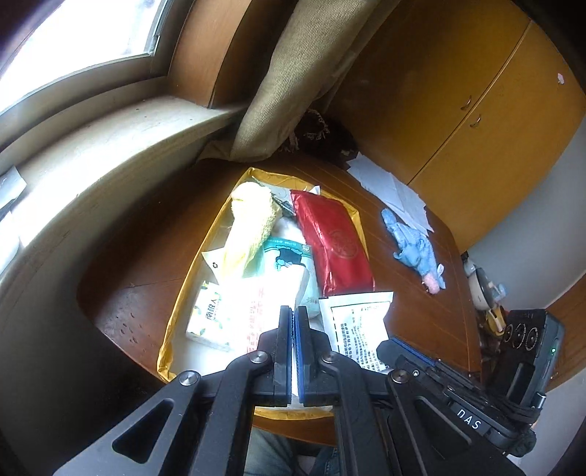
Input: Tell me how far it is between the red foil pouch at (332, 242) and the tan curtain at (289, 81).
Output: approx 233 millimetres
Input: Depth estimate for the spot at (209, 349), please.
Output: It's about 179 millimetres away.
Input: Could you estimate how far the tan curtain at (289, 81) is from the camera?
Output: 247 millimetres from the camera.
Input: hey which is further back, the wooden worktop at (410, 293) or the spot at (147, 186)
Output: The wooden worktop at (410, 293) sits farther back.
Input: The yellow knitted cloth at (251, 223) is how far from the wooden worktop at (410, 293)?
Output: Somewhere around 327 millimetres.
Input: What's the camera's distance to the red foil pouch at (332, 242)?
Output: 236 millimetres or so.
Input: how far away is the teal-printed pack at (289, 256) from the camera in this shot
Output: It's roughly 207 millimetres from the lens.
